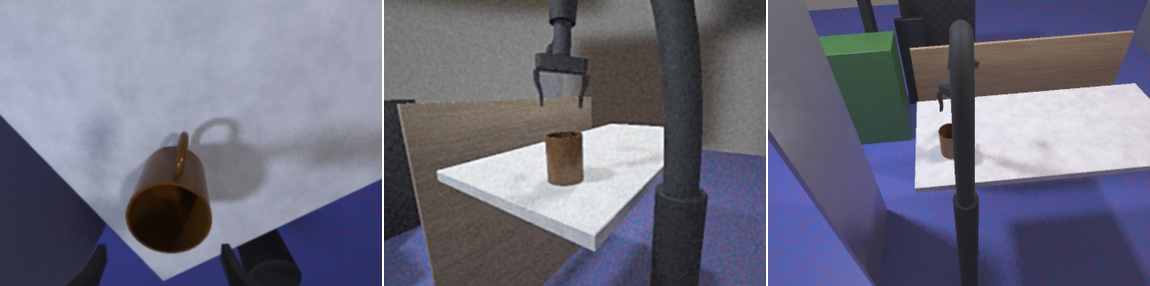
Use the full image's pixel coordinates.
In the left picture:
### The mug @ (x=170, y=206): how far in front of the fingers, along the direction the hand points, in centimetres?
~16.0 centimetres

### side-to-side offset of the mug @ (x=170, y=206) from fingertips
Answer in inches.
right 0.4 inches

